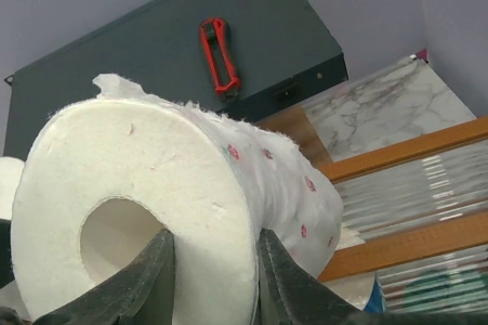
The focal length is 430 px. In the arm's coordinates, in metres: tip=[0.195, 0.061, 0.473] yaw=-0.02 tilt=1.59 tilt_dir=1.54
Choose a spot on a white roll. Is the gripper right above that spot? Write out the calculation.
White roll: pixel (127, 165)
Going straight down, the gripper lands at: (219, 240)
Offset right in the image ≈ -0.019 m
Offset up in the image ≈ 0.017 m
Image right, in the arm's axes = (cos(yaw), sin(yaw)) = (cos(-0.02), sin(-0.02)) = (1.000, -0.020)
Image up, in the arm's axes = (-sin(yaw), cos(yaw)) = (0.020, 1.000)
Move = offset right · image right + offset up · image up = -0.019 · (1.000, -0.020) + 0.017 · (0.020, 1.000) = (-0.019, 0.017) m
Goal = tip + move = (0.195, 0.061) + (-0.019, 0.017) = (0.176, 0.078) m
Distance to move = √((-0.019)² + 0.017²) = 0.025 m
Lined up (within 0.02 m)? 0.025 ≥ 0.02, so no
